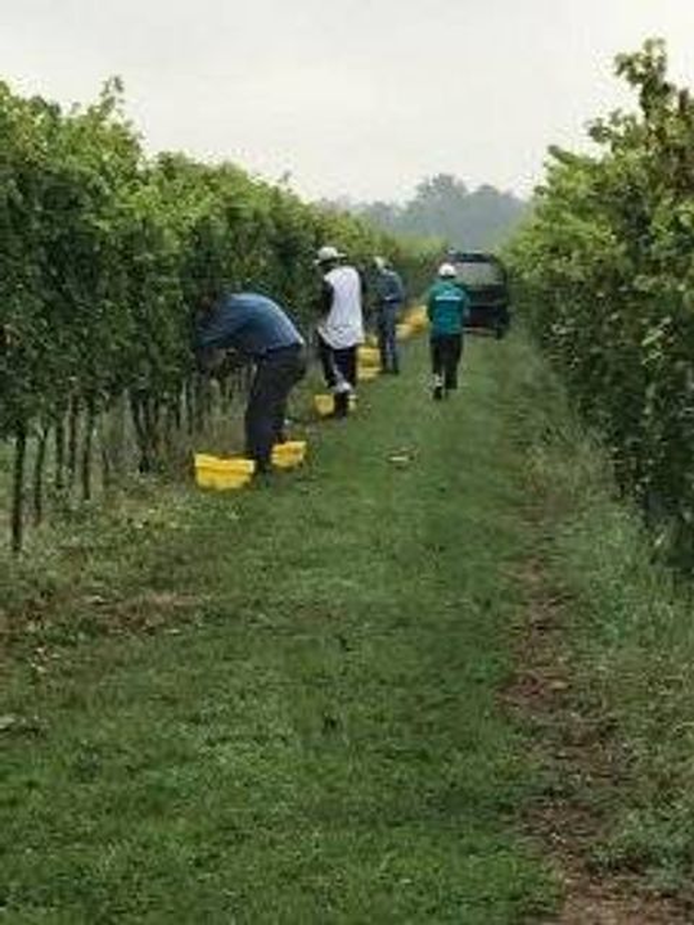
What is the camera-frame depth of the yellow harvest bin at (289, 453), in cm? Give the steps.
Opposite edges: (271, 454), (306, 454)
Actual span parallel to the image plane ≈ 30.3 cm
Span in pixels = 306 − 271 = 35 px
Focal length ≈ 1860 px
Distance = focal length × actual span / span in pixels = 1860 × 30.3 / 35 = 1610.2 cm
